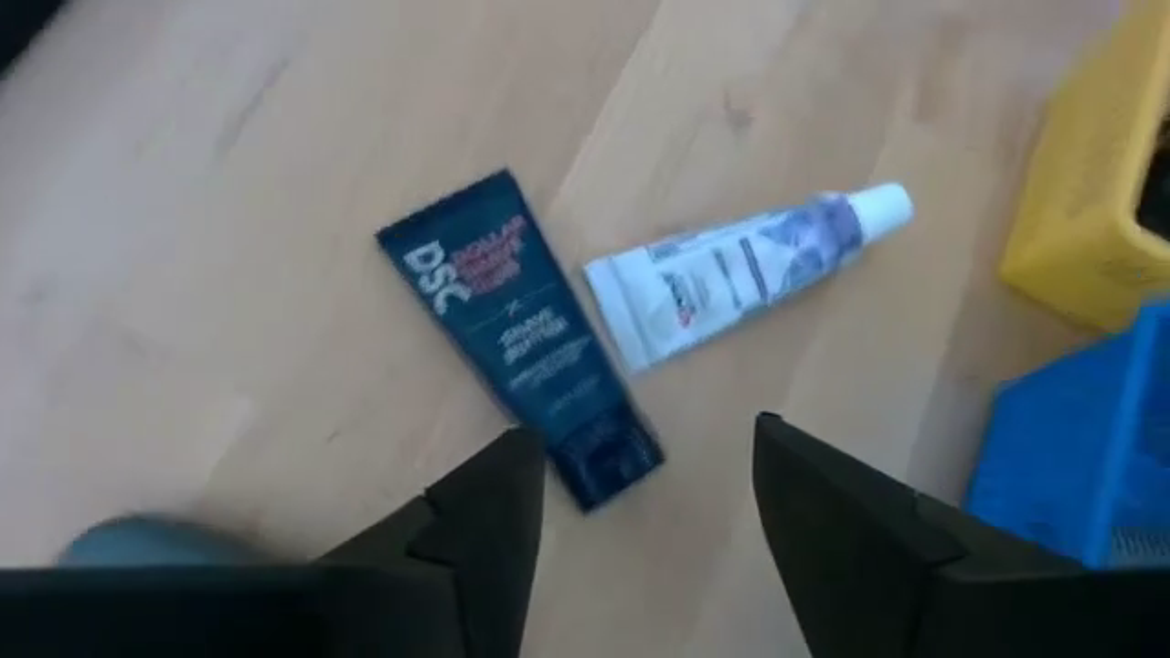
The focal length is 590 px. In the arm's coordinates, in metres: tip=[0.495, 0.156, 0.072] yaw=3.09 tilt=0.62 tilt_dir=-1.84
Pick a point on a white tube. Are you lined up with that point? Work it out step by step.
White tube: pixel (680, 286)
Going straight down, the gripper lands at: (595, 454)
Gap right in the image ≈ 0.025 m
Gap up in the image ≈ 0.049 m
Image right, in the arm's axes = (cos(yaw), sin(yaw)) = (cos(3.09), sin(3.09)) = (-0.999, 0.052)
Image up, in the arm's axes = (-sin(yaw), cos(yaw)) = (-0.052, -0.999)
Move = gap right * image right + gap up * image up = 0.025 * (-0.999, 0.052) + 0.049 * (-0.052, -0.999) = (-0.028, -0.048) m
Target = tip + move = (0.495, 0.156) + (-0.028, -0.048) = (0.467, 0.108) m
Distance to move = sqrt((-0.028)^2 + (-0.048)^2) = 0.056 m
Lined up (within 0.02 m)? 0.056 >= 0.02, so no
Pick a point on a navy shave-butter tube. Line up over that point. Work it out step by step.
Navy shave-butter tube: pixel (468, 253)
Going straight down, the gripper lands at: (595, 454)
Gap right in the image ≈ -0.037 m
Gap up in the image ≈ 0.056 m
Image right, in the arm's axes = (cos(yaw), sin(yaw)) = (cos(3.09), sin(3.09)) = (-0.999, 0.052)
Image up, in the arm's axes = (-sin(yaw), cos(yaw)) = (-0.052, -0.999)
Move = gap right * image right + gap up * image up = -0.037 * (-0.999, 0.052) + 0.056 * (-0.052, -0.999) = (0.034, -0.058) m
Target = tip + move = (0.495, 0.156) + (0.034, -0.058) = (0.529, 0.098) m
Distance to move = sqrt(0.034^2 + (-0.058)^2) = 0.067 m
Lined up already (within 0.02 m)? 0.067 >= 0.02, so no
